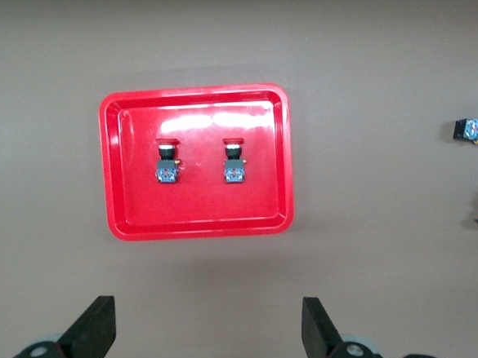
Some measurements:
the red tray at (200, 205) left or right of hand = left
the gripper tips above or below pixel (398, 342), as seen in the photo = above
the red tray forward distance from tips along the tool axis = 425 mm
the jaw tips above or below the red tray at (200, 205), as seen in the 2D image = below
